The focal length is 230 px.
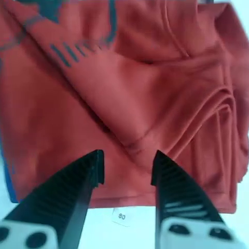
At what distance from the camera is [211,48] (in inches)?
8.34

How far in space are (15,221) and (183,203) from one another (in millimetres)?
62

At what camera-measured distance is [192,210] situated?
0.089m

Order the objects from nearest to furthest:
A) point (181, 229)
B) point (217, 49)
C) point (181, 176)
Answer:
point (181, 229) → point (181, 176) → point (217, 49)

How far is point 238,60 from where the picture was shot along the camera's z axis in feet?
0.744

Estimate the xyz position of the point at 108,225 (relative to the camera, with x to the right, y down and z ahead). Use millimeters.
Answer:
(-15, 96, 222)

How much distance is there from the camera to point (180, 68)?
203 mm

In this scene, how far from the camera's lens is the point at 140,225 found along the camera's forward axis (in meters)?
0.227

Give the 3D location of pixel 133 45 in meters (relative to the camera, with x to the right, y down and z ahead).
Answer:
(0.008, -0.068, 0.202)

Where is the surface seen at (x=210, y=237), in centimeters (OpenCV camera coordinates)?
(2.7, 3.5, 7.5)

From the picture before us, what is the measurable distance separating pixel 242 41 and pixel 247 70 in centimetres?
2.8

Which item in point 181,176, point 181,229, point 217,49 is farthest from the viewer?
point 217,49

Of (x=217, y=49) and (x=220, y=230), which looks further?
(x=217, y=49)

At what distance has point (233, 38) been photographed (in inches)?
8.91

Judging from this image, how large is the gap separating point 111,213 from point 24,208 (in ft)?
0.487

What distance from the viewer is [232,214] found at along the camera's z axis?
0.240m

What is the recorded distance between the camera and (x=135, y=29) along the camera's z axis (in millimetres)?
201

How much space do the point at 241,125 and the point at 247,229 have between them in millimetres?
110

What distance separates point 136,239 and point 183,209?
15.9 cm

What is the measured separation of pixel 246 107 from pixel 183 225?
18.2cm

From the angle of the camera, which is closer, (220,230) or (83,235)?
(220,230)

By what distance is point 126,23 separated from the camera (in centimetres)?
19.9

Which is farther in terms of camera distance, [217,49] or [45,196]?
[217,49]
